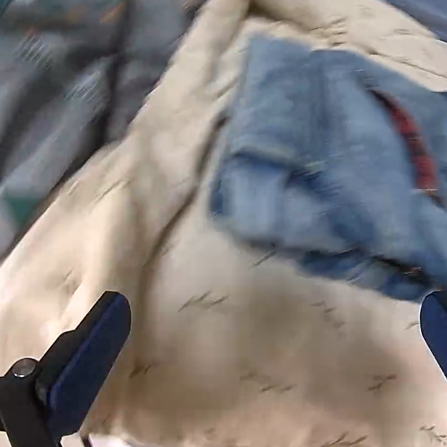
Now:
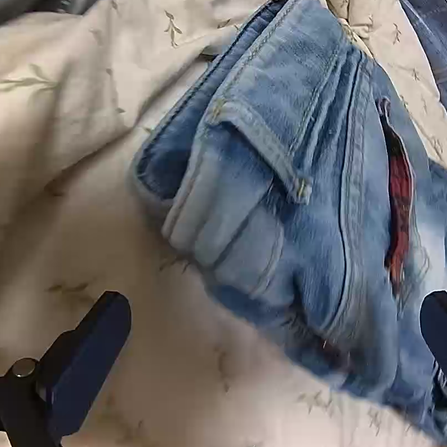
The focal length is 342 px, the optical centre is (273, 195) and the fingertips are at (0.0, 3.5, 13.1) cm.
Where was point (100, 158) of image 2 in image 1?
[186, 213]
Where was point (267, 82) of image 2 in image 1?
[261, 112]
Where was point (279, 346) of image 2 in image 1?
[372, 287]
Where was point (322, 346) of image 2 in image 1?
[405, 273]
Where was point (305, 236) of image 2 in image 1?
[331, 193]
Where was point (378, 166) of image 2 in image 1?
[378, 121]
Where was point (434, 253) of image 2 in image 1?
out of view
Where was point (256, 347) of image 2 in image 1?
[354, 296]
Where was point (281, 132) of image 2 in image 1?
[286, 137]
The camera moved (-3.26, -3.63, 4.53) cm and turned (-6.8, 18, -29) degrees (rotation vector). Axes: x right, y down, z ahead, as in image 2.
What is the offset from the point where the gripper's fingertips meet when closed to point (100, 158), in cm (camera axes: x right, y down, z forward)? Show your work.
Match in image 1: (186, 213)
Lens distortion: significant, but it mostly cancels in the depth
With the camera's turn undone = (186, 213) rotated by (6.8, -18, 29) degrees = (74, 92)
Parallax in y = 92 - 158 = -66 px
Pixels from centre = 92 - 195 = -103 px
Depth = (focal length × move down - pixels from centre × move ahead) / parallax = (342 × (-3.63) - (-103) × 4.53) / (-66) = (-1241.46 - (-466.59)) / (-66) = -774.87 / (-66) = 11.7 cm
Right of the camera ≈ -6.5 cm
Down from the camera ≈ -1.4 cm
Offset = (right, down, depth) - fingertips = (-6.5, -1.4, 11.7) - (0.0, 3.5, 13.1) = (-6.5, -4.9, -1.4) cm
Between the fingers? no
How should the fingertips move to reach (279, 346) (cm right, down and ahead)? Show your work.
Match in image 1: (372, 287)
Lens distortion: significant, but it mostly cancels in the depth
With the camera's turn undone = (372, 287) rotated by (6.8, -18, 29) degrees = (221, 253)
Parallax in y = 253 - 346 = -93 px
Pixels from centre = 253 - 195 = 58 px
Depth = (focal length × move down - pixels from centre × move ahead) / parallax = (342 × (-3.63) - 58 × 4.53) / (-93) = (-1241.46 - 262.74) / (-93) = -1504.2 / (-93) = 16.2 cm
Right of the camera ≈ 0.3 cm
Down from the camera ≈ 7.6 cm
Offset = (right, down, depth) - fingertips = (0.3, 7.6, 16.2) - (0.0, 3.5, 13.1) = (0.3, 4.1, 3.1) cm
Between the fingers? no
